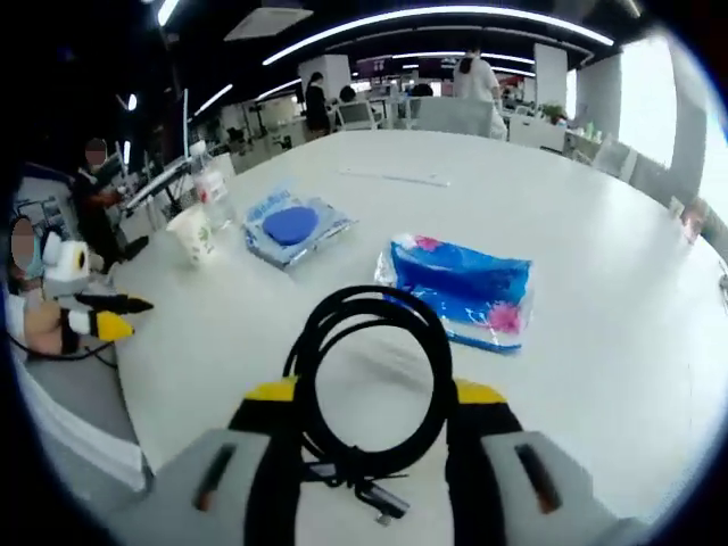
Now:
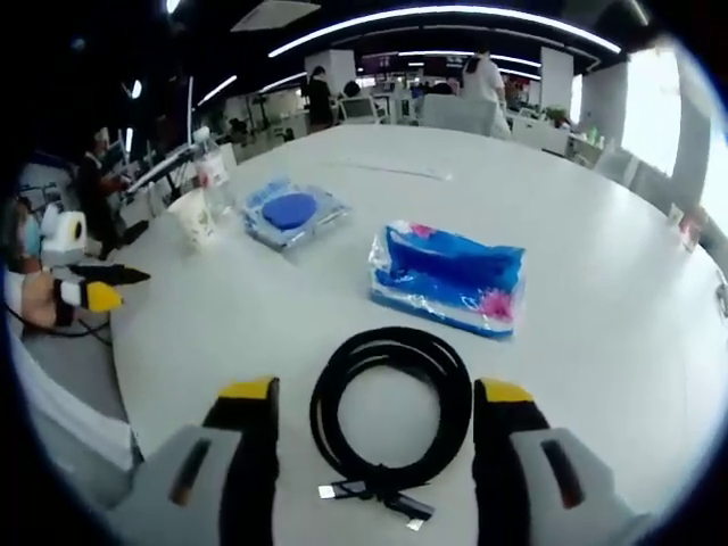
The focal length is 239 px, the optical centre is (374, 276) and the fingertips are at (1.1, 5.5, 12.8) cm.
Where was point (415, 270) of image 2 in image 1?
[422, 286]
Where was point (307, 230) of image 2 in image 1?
[309, 247]
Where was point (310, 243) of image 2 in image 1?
[313, 259]
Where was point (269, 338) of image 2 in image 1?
[275, 360]
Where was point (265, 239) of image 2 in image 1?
[267, 256]
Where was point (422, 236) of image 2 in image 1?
[427, 249]
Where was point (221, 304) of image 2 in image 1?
[225, 325]
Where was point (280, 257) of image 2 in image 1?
[283, 275]
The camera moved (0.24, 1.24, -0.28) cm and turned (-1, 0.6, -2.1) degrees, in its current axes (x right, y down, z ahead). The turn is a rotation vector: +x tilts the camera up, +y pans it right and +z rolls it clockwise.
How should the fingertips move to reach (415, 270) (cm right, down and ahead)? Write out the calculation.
In image 1: (422, 286)
Lens distortion: small
Without the rotation = (422, 286) rotated by (1, -0.6, 2.1) degrees = (419, 284)
Shift in y = 284 − 270 = 14 px
Pixels from centre = 284 − 276 = 8 px
Depth = (focal length × move down − pixels from centre × move ahead) ÷ shift = (239 × 1.24 − 8 × (-0.28)) ÷ 14 = (296.36 − (-2.24)) ÷ 14 = 298.6 ÷ 14 = 21.3 cm
Right of the camera = (x − centre x) × depth ÷ focal length = (415 − 374) × 21.3 ÷ 239 = 3.7 cm
Down from the camera = (y − centre y) × depth ÷ focal length = (270 − 276) × 21.3 ÷ 239 = -0.5 cm
Offset = (right, down, depth) − fingertips = (3.7, -0.5, 21.3) − (1.1, 5.5, 12.8) = (2.6, -6.0, 8.5) cm
Would the fingertips close on that exact spot? no
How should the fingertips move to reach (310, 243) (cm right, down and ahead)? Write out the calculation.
In image 1: (313, 259)
Lens distortion: small
Without the rotation = (313, 259) rotated by (1, -0.6, 2.1) degrees = (311, 252)
Shift in y = 252 − 243 = 9 px, too small to triangulate
Depth by eye ≈ 28.0 cm
Right of the camera ≈ -7.7 cm
Down from the camera ≈ -4.0 cm
Offset = (right, down, depth) − fingertips = (-7.7, -4.0, 28.0) − (1.1, 5.5, 12.8) = (-8.8, -9.5, 15.2) cm
Would the fingertips close on that exact spot? no
